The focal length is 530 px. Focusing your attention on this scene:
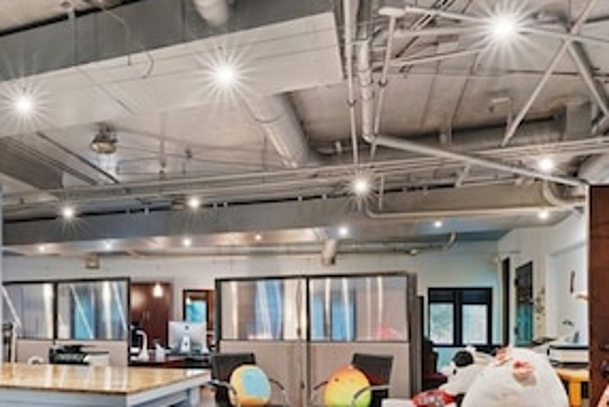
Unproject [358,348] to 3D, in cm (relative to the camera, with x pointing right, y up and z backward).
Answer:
(54, -158, -570)

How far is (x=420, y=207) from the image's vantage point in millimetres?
6722

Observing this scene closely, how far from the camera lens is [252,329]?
19.6ft

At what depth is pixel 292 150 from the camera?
4.95m

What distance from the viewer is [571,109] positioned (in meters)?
5.14

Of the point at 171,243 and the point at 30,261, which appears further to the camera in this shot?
the point at 30,261

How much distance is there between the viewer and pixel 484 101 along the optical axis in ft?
16.2

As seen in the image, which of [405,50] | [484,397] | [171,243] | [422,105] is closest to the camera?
[484,397]

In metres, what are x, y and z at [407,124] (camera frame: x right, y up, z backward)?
(0.87, 0.66, -5.39)

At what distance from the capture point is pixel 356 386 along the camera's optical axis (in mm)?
4960

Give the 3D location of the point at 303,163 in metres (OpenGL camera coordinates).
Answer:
(-0.07, 0.35, -5.38)

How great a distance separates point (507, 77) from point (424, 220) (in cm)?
265

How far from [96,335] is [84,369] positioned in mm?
3702

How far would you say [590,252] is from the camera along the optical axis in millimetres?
4220

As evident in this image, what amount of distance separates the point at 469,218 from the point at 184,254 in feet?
19.1

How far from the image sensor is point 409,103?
4.87m

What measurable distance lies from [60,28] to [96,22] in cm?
24

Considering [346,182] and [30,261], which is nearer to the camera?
[346,182]

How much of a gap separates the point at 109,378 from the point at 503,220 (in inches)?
221

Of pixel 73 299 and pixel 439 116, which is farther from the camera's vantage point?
pixel 73 299

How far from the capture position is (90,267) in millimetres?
10759

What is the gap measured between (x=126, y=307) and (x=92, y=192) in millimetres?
1602

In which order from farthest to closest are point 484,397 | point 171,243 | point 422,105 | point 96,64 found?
point 171,243 → point 422,105 → point 96,64 → point 484,397
